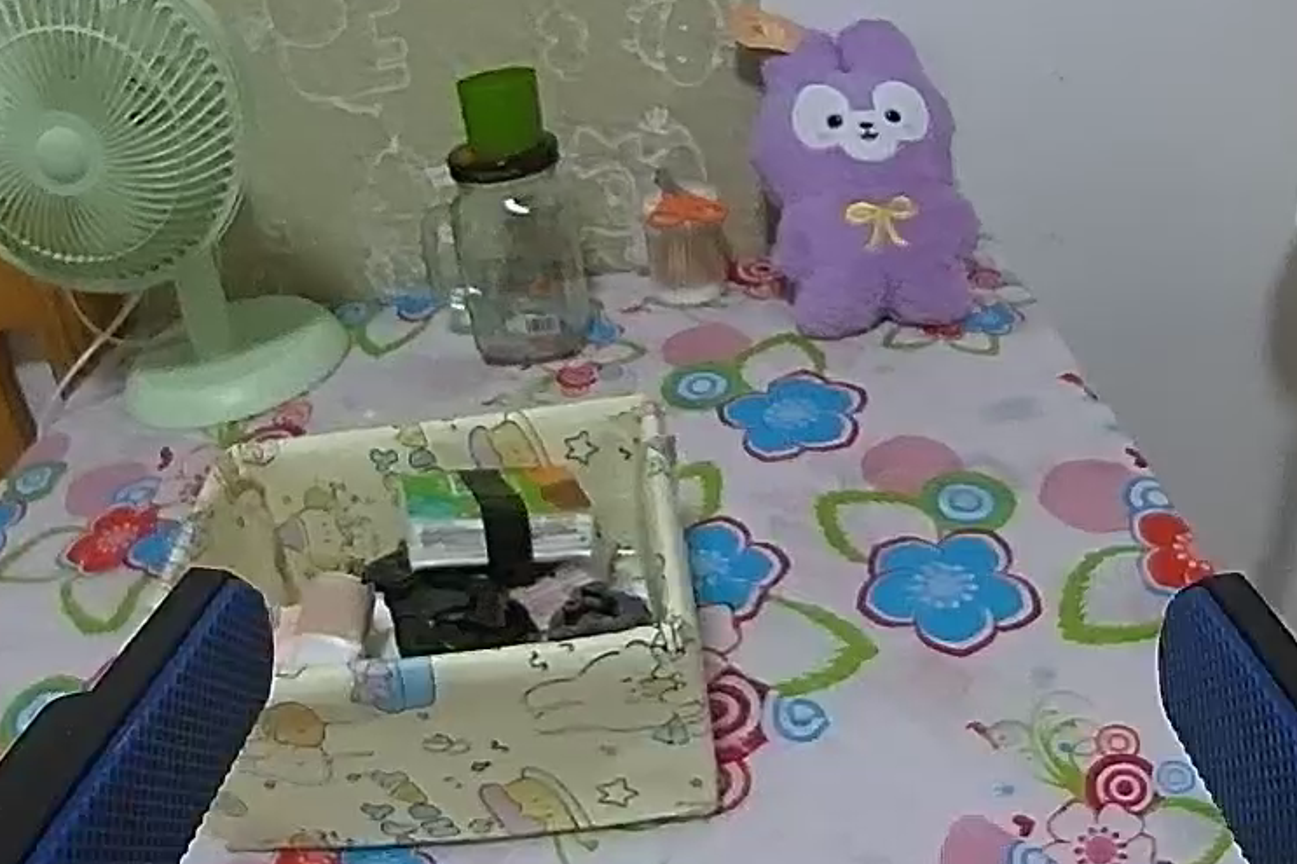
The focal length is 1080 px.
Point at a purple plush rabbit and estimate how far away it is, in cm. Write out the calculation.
Location: (852, 145)
Edge pixels: (778, 199), (950, 163)
Size in the image = √((950 − 778)² + (199 − 163)²) = 176 px
Actual size ≈ 11.6 cm
Distance from the camera = focal length × actual size / size in the image = 1080 × 11.6 / 176 = 71.2 cm
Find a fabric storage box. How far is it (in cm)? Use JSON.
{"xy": [561, 737], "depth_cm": 32.4}
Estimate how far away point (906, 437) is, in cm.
57.1
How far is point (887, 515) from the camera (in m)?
0.51
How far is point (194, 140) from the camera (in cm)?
56.0
